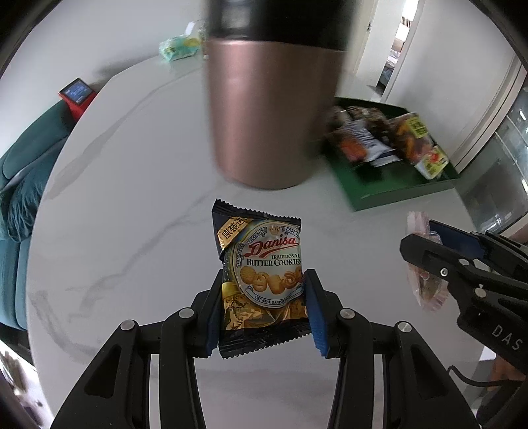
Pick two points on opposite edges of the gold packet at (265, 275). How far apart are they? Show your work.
Physical span ≈ 4.2 cm
Endpoints: (223, 278), (302, 274)
Span in pixels = √((302 − 223)² + (278 − 274)²) = 79 px
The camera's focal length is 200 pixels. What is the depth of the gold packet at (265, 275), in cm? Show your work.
Depth = focal length × physical span / span in pixels = 200 × 4.2 / 79 = 10.6 cm
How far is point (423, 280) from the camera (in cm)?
9.7
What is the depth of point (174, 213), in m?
0.21
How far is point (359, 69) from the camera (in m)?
1.84
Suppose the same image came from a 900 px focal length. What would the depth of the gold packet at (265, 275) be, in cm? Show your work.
Depth = focal length × physical span / span in pixels = 900 × 4.2 / 79 = 47.8 cm
